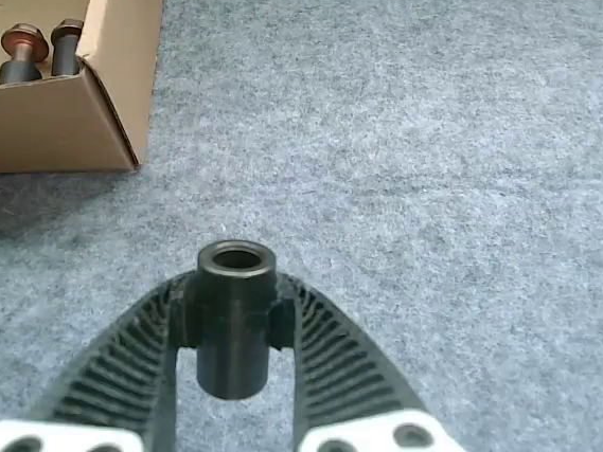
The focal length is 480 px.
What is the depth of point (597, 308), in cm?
17.1
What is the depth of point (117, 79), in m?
0.17
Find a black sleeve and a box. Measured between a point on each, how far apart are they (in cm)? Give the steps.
Black sleeve: at (233, 336), depth ≈ 11.0 cm
Box: at (52, 133), depth ≈ 17.3 cm
Offset in the image plane ≈ 8.8 cm
Depth offset = 17.3 - 11.0 = 6.3 cm
Straight-line distance = √(offset in the image plane² + depth offset²) = √(8.8² + 6.3²) = 10.8 cm
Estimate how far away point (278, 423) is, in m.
0.15
